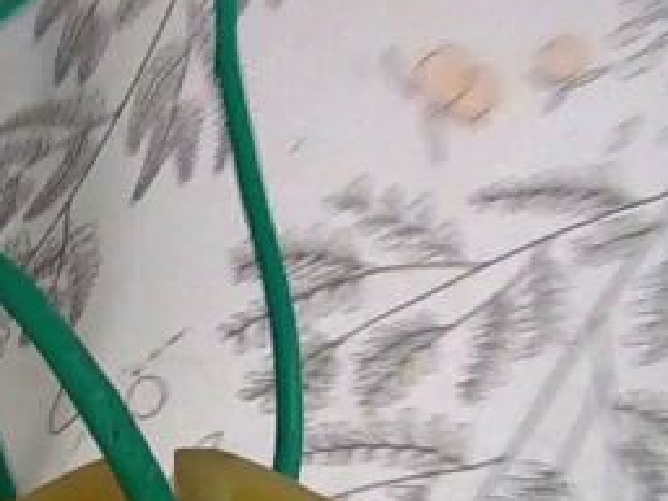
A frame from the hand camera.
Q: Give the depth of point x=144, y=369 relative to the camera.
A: ~15.3 cm.
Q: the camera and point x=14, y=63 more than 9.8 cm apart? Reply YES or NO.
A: YES.
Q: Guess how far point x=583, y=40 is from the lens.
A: ~17.3 cm.
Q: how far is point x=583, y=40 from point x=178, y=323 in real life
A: ~8.1 cm.
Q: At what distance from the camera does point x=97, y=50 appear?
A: ~15.2 cm.
